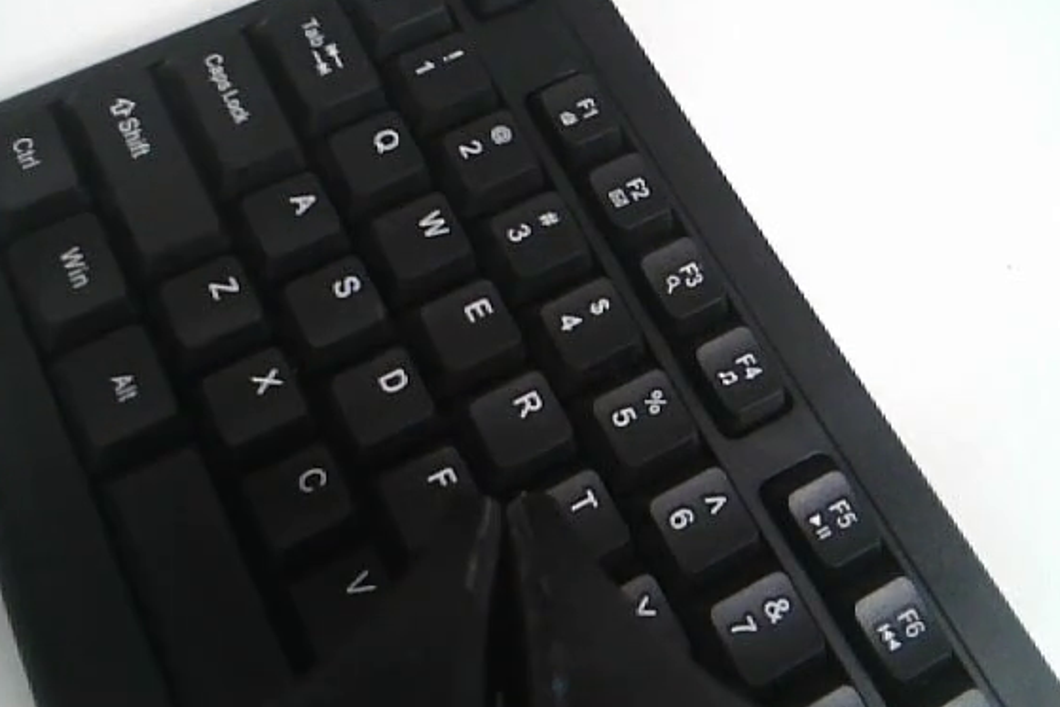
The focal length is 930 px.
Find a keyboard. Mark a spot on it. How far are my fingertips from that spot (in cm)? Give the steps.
Where the fingertips would meet: pixel (501, 614), depth ≈ 12.0 cm
Keyboard: pixel (383, 245), depth ≈ 16.4 cm
Ahead = object depth − fingertip depth = 16.4 − 12.0 = 4.4 cm
Right of the fingertips ≈ -2.0 cm
Down from the fingertips ≈ -5.2 cm
Total distance = √(ahead² + right² + down²) = √(4.4² + (-2.0)² + (-5.2)²) = 7.1 cm
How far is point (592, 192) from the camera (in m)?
0.169
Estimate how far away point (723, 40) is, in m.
0.209
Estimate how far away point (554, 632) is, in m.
0.081
